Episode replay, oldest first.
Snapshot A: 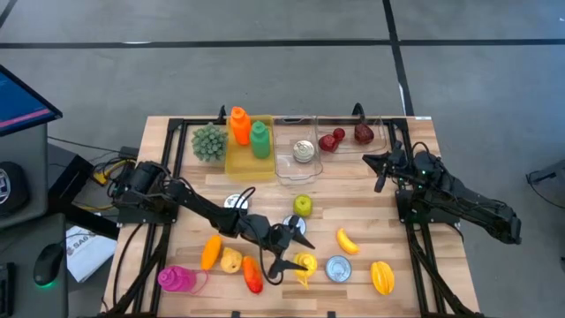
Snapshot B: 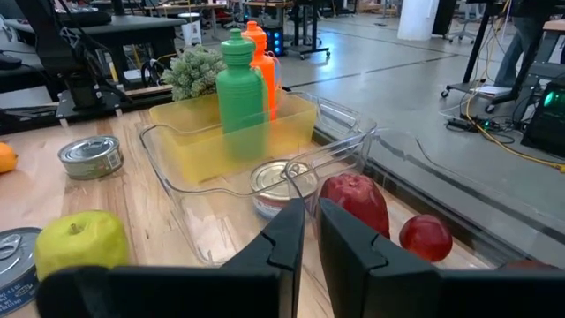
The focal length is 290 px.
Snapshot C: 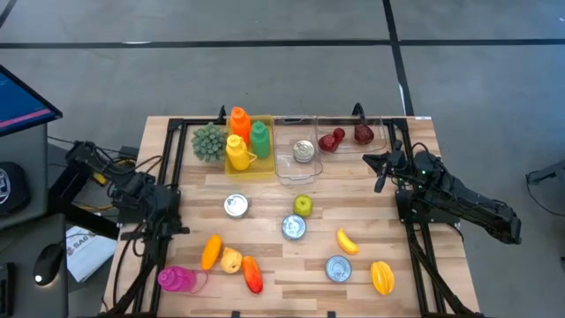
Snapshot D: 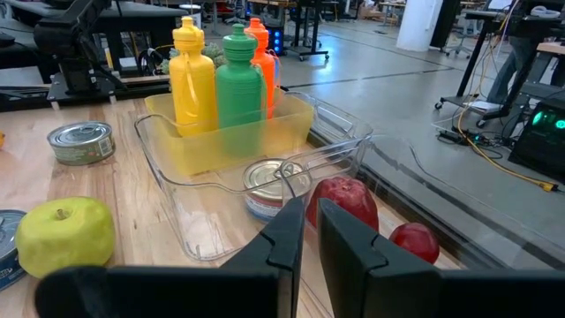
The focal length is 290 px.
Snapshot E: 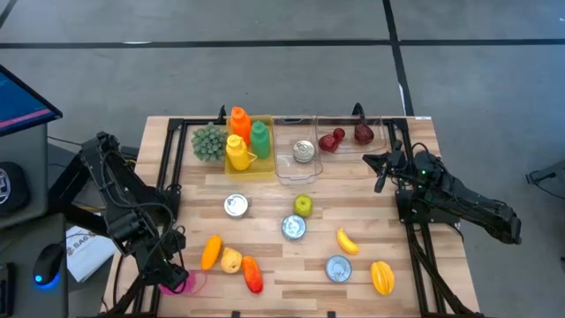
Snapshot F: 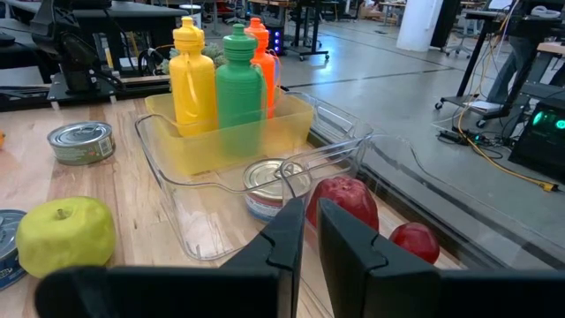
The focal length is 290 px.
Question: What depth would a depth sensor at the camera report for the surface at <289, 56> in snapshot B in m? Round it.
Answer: Approximately 4.9 m.

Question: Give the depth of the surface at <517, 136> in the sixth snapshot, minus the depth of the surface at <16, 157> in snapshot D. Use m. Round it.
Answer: 2.1 m.

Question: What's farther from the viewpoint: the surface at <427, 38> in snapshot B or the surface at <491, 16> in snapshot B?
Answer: The surface at <427, 38> in snapshot B.

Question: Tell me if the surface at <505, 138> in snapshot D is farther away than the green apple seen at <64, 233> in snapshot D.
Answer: Yes.

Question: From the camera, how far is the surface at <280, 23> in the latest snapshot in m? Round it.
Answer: Approximately 5.0 m.

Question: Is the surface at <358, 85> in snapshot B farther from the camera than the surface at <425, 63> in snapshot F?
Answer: No.

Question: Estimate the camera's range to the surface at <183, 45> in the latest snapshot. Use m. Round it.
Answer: Approximately 0.4 m.

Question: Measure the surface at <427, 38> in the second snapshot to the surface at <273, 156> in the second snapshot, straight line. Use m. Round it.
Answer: Approximately 6.8 m.

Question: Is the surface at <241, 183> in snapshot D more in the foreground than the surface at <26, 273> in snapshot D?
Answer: No.

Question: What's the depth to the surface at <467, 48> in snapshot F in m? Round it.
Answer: Approximately 5.8 m.

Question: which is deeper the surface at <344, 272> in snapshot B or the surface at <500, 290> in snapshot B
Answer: The surface at <344, 272> in snapshot B.

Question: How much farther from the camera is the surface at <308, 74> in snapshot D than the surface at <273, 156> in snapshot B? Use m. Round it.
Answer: 3.6 m.

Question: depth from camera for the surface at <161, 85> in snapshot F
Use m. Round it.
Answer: Approximately 0.7 m.

